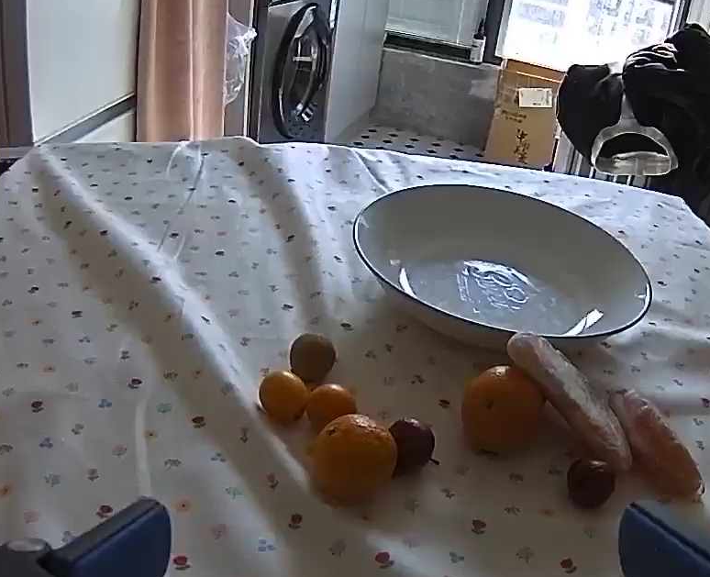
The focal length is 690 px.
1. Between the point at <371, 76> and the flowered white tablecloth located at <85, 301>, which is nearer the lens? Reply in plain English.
Going with the flowered white tablecloth located at <85, 301>.
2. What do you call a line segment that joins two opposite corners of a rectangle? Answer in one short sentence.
It is called a diagonal.
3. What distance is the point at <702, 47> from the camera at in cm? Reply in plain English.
About 124.9 cm.
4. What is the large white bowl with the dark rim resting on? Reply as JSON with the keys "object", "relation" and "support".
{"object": "large white bowl", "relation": "on", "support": "table covered with a patterned cloth"}
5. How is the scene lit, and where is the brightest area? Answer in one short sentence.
Daylight comes in from the window at the back, which is the brightest area.
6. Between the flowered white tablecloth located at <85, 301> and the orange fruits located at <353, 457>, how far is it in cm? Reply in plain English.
Around 22.1 cm, point to point.
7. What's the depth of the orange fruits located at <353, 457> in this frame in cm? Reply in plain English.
The camera is 29.3 cm from the orange fruits located at <353, 457>.
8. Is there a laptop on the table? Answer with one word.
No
